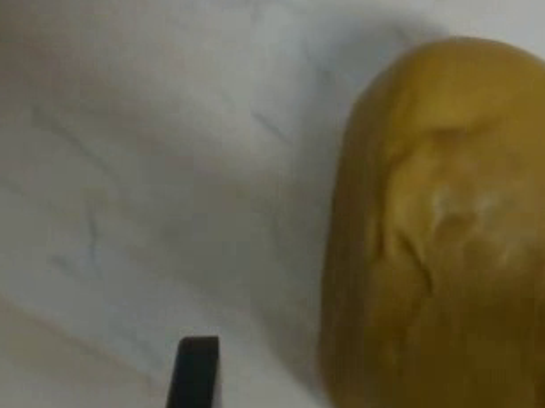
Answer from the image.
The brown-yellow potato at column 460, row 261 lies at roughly 20.2 cm from the camera.
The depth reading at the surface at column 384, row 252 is 20.3 cm.
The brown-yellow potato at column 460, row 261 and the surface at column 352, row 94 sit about 5.8 cm from each other.
